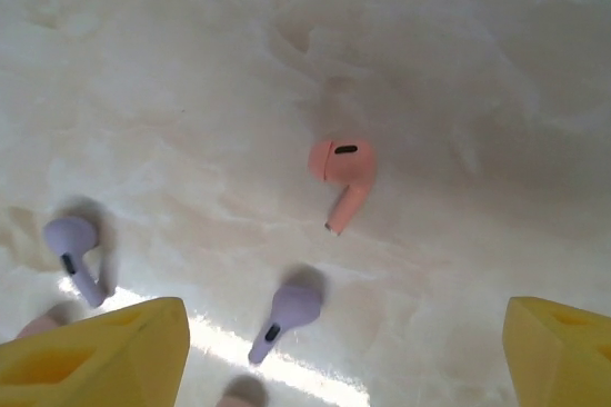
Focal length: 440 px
Projected onto the approach axis, the distance from the fingertips to the earbud at (x=344, y=162) comes to 51 millimetres.
